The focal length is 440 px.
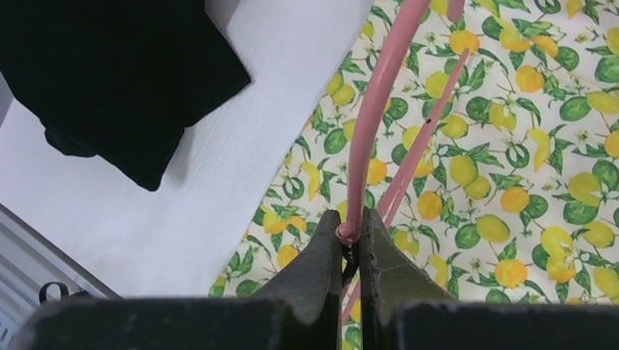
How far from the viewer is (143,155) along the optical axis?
15.31 inches

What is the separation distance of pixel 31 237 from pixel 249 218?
24.9cm

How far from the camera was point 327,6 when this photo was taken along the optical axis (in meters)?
0.373

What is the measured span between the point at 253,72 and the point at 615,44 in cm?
27.9

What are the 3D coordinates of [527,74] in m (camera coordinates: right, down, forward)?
(0.157, -0.073, 0.302)

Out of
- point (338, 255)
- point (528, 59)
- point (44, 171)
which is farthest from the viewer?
point (44, 171)

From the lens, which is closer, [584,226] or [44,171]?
[584,226]

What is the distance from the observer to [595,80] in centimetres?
26.9

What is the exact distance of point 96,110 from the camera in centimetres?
35.4

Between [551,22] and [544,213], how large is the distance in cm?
14.0

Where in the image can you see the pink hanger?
[375, 94]

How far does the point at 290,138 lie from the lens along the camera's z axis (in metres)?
0.390

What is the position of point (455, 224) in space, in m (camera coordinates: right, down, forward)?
(0.114, 0.039, 0.336)

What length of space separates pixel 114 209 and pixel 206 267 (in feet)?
0.370

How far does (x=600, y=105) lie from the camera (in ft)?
0.931

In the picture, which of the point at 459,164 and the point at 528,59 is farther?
the point at 459,164

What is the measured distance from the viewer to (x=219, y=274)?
0.421 meters

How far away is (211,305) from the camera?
3.6 centimetres
